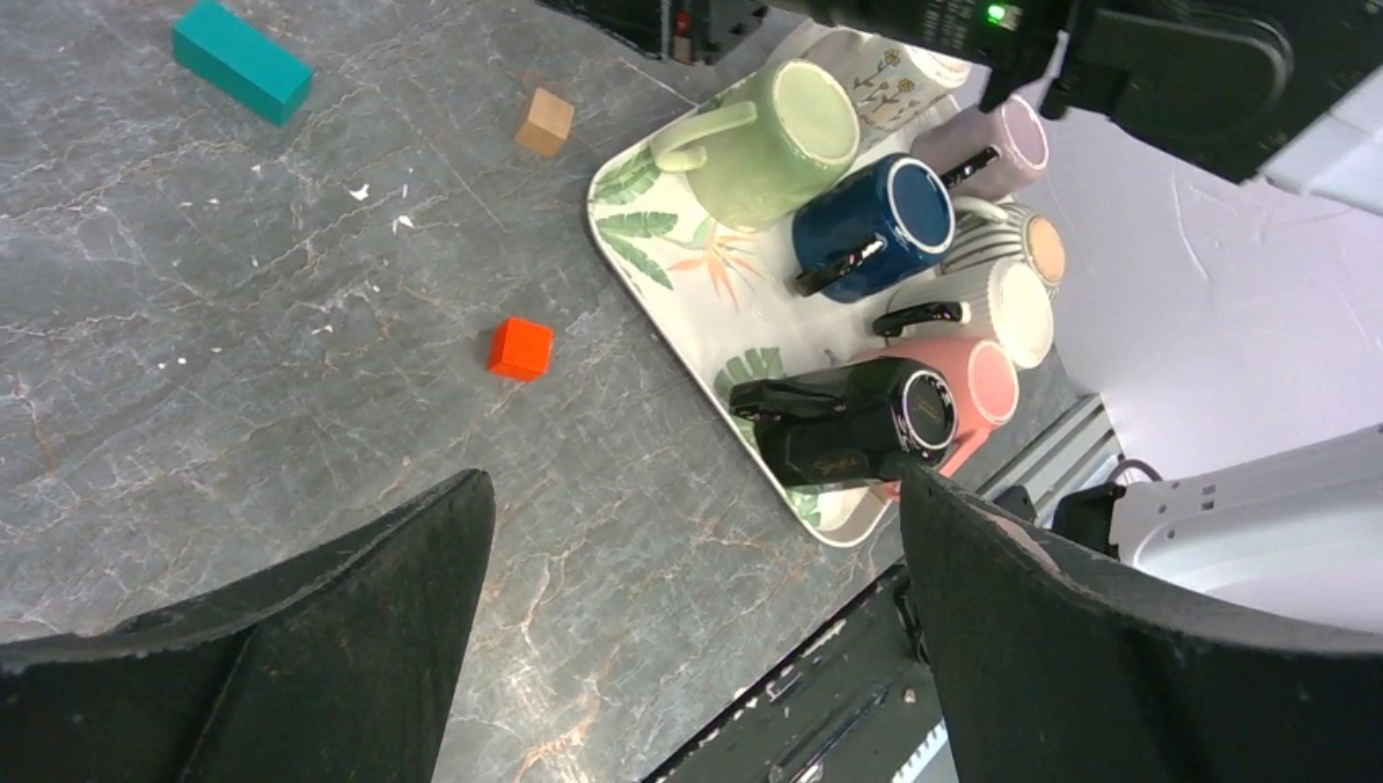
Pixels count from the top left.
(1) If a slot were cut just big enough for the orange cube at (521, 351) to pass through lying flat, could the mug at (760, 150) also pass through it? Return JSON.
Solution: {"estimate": "no"}
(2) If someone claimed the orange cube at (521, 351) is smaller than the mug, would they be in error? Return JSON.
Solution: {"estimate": "no"}
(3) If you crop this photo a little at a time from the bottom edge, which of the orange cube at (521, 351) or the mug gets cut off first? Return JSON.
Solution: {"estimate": "the orange cube"}
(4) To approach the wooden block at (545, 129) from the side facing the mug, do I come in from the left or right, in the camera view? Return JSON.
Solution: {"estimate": "right"}
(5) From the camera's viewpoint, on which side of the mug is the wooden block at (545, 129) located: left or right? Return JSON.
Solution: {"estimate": "left"}
